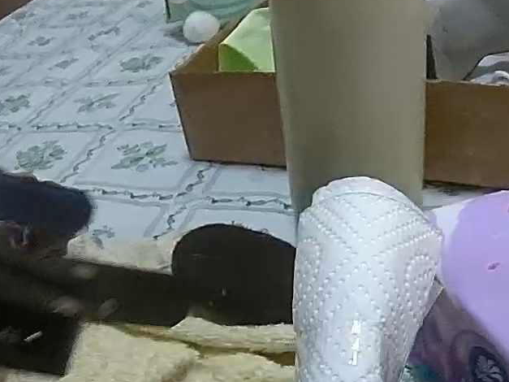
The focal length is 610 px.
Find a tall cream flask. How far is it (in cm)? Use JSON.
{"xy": [347, 4], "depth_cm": 21.6}
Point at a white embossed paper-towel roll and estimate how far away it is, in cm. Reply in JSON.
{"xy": [365, 249], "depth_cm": 15.5}
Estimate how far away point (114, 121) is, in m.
0.447
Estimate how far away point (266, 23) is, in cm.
42.5
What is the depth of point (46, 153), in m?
0.420
